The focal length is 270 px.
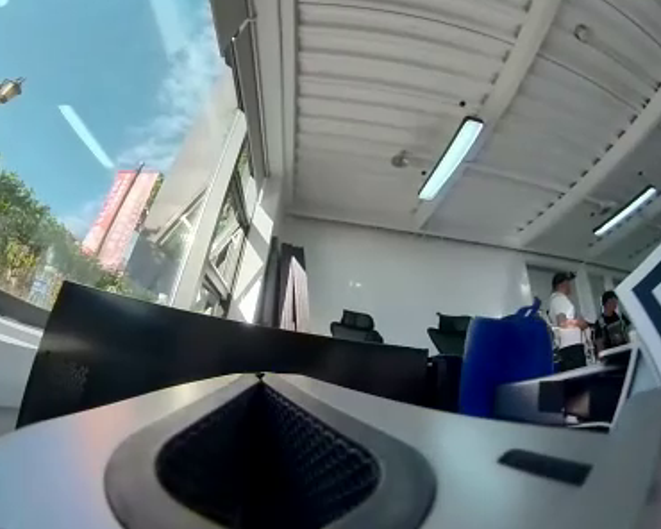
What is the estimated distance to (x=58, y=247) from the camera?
0.65 m

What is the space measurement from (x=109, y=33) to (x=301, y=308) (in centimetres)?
256.1

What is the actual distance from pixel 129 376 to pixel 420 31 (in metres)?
2.75

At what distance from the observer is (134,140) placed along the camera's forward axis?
94.3 cm

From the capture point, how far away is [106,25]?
0.54 metres

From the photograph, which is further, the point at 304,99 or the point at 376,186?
the point at 376,186

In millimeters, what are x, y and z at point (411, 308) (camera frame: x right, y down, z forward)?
(1152, 615, 3895)

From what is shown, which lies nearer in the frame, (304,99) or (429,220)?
(304,99)

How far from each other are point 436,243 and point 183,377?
15.053ft

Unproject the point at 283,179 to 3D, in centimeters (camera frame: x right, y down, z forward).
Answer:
(-55.1, -103.7, 315.8)

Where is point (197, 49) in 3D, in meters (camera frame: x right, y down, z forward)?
(-0.742, -1.332, 1.221)

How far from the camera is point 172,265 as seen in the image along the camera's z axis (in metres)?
1.54

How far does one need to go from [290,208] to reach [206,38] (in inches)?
111.91

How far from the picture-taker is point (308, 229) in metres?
4.07

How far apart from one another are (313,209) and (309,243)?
54.6 cm

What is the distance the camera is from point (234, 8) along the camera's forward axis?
3.786ft

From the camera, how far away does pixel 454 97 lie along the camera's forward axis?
93.72 inches

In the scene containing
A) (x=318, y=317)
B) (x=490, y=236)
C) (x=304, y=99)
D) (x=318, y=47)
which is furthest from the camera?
(x=490, y=236)

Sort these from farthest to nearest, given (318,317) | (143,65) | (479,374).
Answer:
(318,317) → (143,65) → (479,374)

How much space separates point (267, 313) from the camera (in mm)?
2626

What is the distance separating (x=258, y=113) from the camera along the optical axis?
218.1 cm

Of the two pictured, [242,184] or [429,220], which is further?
[429,220]

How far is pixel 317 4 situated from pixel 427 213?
294.4 cm
